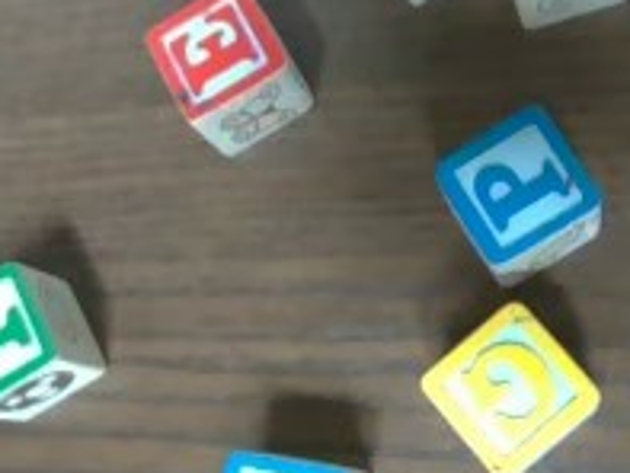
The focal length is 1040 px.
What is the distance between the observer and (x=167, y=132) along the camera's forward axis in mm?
302

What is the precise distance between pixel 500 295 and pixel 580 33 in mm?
74

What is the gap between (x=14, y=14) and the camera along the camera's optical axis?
0.323 metres

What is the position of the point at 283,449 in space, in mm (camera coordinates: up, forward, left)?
(-56, 273, 8)

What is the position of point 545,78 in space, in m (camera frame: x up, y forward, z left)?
(0.042, 0.278, -0.062)

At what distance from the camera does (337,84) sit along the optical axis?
29.2cm

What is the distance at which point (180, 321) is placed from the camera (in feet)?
0.944

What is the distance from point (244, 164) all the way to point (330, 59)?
3.8 cm

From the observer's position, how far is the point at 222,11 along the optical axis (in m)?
0.271

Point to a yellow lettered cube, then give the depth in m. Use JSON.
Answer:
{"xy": [510, 388], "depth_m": 0.233}

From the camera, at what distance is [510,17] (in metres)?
0.284

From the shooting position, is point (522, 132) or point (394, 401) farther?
point (394, 401)

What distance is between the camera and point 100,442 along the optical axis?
0.937 ft

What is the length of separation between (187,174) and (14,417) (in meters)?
0.082

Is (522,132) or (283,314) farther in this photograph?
(283,314)

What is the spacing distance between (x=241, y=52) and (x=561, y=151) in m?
0.085

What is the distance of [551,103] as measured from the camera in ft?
0.906
